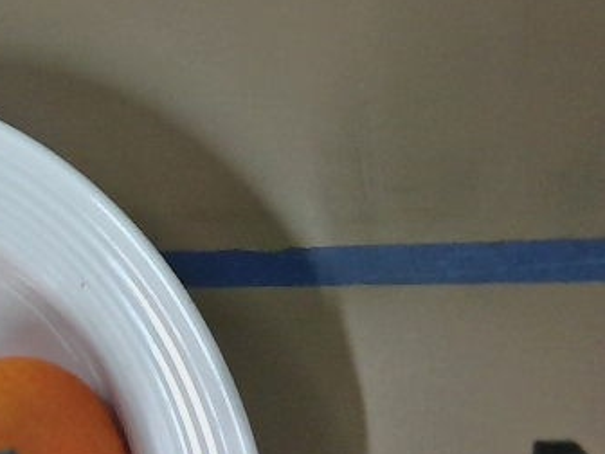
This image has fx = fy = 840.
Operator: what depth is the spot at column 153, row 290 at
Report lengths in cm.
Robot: 19 cm
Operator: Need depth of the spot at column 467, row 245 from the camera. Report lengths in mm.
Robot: 203 mm
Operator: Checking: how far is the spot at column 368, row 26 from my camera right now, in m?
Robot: 0.20 m
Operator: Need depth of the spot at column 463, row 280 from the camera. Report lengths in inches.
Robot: 8 in
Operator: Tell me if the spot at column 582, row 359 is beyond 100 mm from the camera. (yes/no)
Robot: yes
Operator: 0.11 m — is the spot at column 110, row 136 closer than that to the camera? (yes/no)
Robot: no
